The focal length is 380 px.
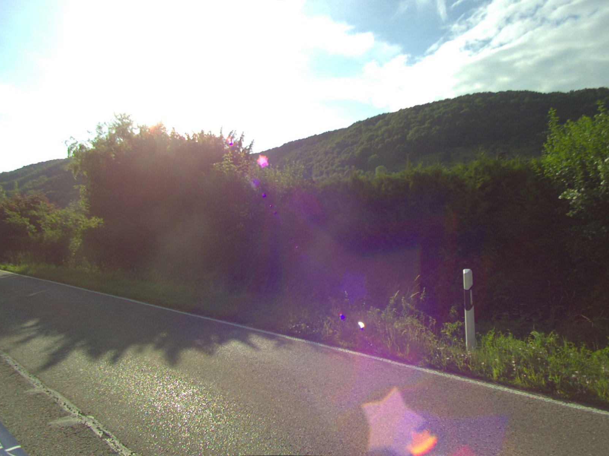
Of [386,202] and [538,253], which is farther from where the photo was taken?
[386,202]

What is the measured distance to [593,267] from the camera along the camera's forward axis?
7.42 m

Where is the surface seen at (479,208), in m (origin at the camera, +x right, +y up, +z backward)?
(3.65, 0.41, -8.20)

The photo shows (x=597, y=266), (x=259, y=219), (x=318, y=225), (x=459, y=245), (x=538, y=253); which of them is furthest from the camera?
(x=259, y=219)

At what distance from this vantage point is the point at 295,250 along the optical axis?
1172 cm

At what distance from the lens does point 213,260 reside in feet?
46.3

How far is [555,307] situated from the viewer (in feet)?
25.4

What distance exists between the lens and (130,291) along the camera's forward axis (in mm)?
9272

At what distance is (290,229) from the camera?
467 inches

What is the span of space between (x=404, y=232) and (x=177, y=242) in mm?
9852

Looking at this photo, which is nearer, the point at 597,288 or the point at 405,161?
the point at 597,288

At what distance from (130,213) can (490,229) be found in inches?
526

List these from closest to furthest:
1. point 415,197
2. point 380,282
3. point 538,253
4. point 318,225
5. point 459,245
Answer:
point 538,253
point 459,245
point 415,197
point 380,282
point 318,225

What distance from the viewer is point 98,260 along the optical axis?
18224mm

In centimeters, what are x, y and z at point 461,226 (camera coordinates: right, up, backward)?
(338, 3, -840)

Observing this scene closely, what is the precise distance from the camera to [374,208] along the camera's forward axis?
1003 cm

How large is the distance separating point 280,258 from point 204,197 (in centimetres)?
374

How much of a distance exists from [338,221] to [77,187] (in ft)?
68.9

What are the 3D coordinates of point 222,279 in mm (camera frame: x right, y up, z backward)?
(-3055, -1838, -13910)

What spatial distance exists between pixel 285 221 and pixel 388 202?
3253mm

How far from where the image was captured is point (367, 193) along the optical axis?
10.1 meters

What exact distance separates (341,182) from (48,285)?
9149 mm

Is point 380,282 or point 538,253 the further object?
point 380,282
